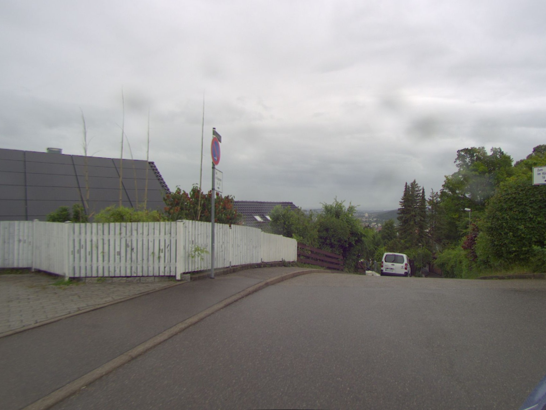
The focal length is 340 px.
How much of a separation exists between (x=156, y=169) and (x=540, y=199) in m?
16.3

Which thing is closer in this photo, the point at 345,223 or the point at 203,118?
the point at 203,118

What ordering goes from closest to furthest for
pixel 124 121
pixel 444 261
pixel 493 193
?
pixel 124 121, pixel 493 193, pixel 444 261

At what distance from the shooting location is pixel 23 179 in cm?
1333

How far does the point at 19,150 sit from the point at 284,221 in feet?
38.4

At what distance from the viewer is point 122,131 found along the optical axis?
275 inches

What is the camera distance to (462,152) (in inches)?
3033

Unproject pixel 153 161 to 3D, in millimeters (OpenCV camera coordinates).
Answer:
(-6369, -2249, 18478)

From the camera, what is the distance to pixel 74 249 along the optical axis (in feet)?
21.6

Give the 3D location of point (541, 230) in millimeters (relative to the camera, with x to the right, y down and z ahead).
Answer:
(7542, 685, 9176)

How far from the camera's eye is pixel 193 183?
9.69 metres

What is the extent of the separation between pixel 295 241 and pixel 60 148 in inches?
466

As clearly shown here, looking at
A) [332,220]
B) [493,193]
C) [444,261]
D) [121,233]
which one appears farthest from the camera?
[444,261]

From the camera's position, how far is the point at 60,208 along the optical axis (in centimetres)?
797

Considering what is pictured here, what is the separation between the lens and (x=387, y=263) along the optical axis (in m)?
22.4

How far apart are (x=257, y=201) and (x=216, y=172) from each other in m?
21.8

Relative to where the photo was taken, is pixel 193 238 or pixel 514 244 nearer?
pixel 193 238

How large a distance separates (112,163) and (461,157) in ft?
260

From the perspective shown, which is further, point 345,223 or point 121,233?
point 345,223

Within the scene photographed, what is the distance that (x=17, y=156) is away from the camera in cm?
1458

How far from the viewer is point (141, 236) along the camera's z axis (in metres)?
6.57

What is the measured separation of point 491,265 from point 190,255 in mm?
11143

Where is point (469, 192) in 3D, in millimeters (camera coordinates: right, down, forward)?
(42080, -2588, 70537)
